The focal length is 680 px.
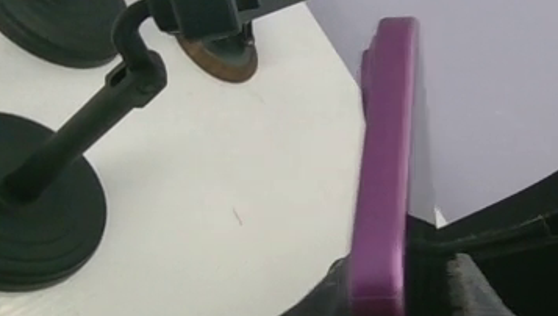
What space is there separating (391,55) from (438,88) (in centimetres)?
70.1

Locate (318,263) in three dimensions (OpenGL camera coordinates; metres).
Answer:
(0.036, -0.093, -0.602)

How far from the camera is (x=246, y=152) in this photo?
61.5 centimetres

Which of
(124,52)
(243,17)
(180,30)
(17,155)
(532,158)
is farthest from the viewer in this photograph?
(532,158)

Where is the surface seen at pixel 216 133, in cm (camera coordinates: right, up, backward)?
(-4.9, 2.0, -60.3)

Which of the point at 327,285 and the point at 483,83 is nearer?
the point at 327,285

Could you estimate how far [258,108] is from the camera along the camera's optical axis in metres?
0.659

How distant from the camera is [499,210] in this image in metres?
0.200

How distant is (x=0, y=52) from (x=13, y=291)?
0.170 meters

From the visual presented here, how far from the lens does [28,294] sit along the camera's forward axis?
423mm

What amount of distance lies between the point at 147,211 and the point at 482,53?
0.442 meters

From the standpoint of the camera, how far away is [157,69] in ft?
1.169

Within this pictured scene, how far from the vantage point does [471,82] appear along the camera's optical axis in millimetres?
780

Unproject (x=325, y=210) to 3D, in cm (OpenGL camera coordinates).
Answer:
(4.6, -5.0, -64.8)

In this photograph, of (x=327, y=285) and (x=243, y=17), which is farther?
(x=243, y=17)

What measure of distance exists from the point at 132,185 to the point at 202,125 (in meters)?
0.102

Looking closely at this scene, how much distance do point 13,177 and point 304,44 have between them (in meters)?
0.416

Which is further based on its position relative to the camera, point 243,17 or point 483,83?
point 483,83

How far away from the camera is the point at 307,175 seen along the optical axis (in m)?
0.655

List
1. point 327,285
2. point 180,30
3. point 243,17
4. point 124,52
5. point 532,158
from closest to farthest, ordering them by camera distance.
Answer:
1. point 327,285
2. point 180,30
3. point 124,52
4. point 243,17
5. point 532,158

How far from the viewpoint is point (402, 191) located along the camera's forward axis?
0.107 meters

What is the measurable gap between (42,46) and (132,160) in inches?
3.77

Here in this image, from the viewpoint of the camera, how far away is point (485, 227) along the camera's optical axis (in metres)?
0.197
